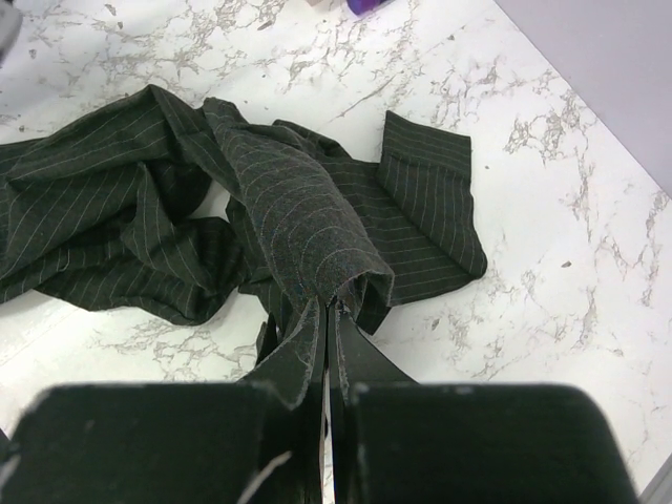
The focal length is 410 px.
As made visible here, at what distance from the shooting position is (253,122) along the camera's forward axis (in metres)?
0.436

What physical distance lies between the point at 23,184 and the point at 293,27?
1.047ft

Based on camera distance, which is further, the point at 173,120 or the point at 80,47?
the point at 80,47

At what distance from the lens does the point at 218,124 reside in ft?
1.088

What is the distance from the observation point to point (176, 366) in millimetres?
378

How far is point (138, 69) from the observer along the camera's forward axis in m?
0.426

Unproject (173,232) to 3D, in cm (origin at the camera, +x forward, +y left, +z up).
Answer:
(33.0, 12.9, 1.6)

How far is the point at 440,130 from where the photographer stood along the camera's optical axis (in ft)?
1.518

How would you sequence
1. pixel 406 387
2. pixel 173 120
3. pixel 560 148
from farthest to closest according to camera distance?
1. pixel 560 148
2. pixel 173 120
3. pixel 406 387

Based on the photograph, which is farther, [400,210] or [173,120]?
[400,210]

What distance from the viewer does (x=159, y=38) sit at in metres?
0.437

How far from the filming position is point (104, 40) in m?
0.427

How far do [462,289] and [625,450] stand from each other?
0.245 meters

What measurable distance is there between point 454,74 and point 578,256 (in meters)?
0.259

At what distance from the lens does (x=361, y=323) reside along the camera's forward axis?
1.321ft

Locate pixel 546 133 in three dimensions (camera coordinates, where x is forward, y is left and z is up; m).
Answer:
(0.494, -0.258, 0.145)

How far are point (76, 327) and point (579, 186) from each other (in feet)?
1.842
